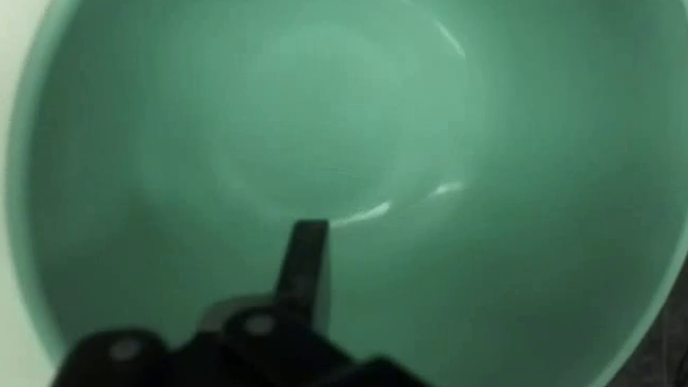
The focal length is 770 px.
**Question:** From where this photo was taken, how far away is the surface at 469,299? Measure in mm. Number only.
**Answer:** 236

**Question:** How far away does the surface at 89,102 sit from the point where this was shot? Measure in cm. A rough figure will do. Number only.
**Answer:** 17

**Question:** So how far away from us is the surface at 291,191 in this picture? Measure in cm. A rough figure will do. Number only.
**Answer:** 24

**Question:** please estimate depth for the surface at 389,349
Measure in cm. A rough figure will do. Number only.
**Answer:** 23

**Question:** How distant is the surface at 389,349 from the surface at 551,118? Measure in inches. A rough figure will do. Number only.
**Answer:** 3

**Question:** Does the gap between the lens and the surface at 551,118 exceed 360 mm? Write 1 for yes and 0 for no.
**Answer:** 0

